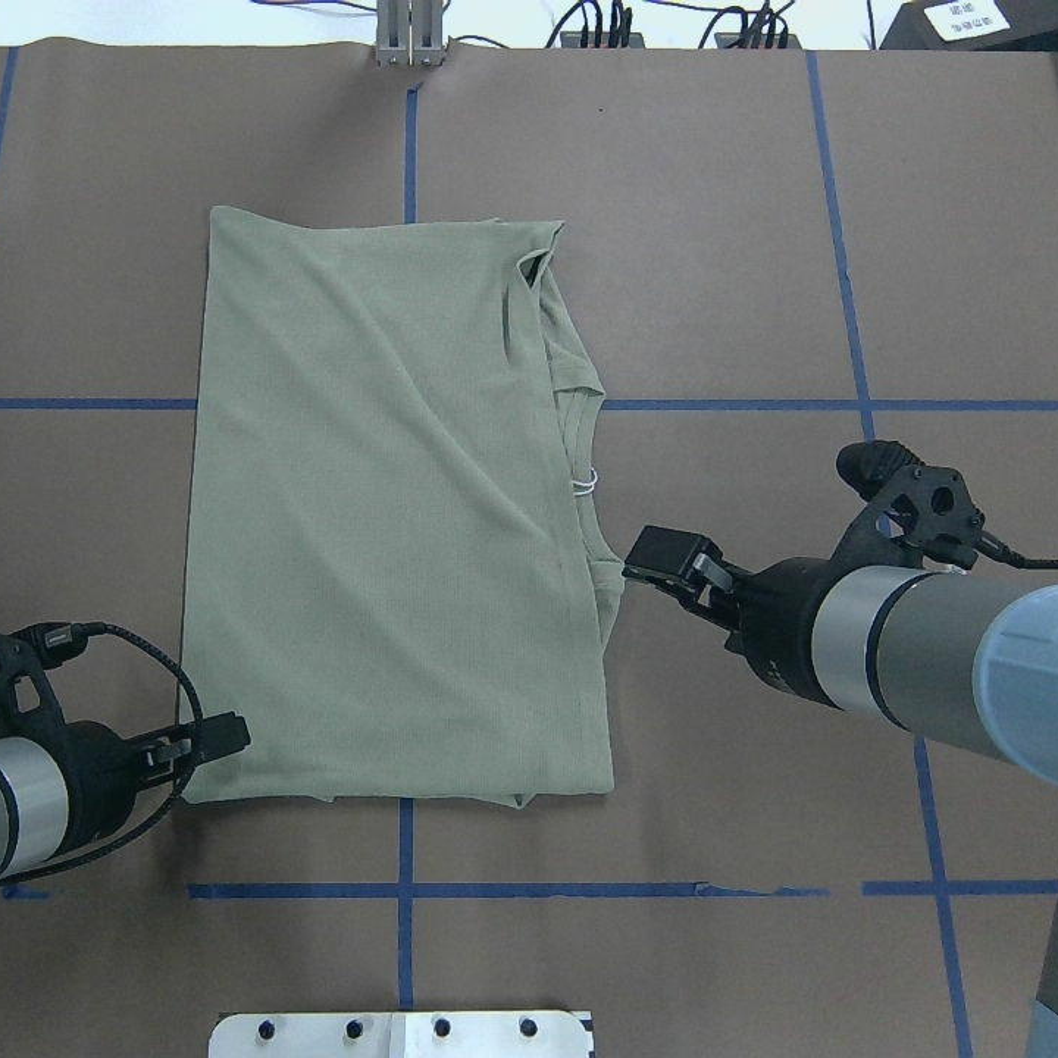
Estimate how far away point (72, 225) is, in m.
0.96
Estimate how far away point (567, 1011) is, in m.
0.72
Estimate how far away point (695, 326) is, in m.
0.93
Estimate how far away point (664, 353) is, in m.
0.92
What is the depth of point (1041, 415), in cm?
90.0
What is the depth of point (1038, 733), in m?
0.38
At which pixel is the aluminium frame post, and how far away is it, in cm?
(409, 33), 99.1 cm
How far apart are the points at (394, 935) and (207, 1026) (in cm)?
14.3
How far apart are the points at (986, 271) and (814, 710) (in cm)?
45.7
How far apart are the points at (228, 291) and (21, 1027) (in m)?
0.60
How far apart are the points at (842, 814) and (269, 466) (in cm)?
52.9
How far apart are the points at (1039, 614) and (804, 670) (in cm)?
14.2
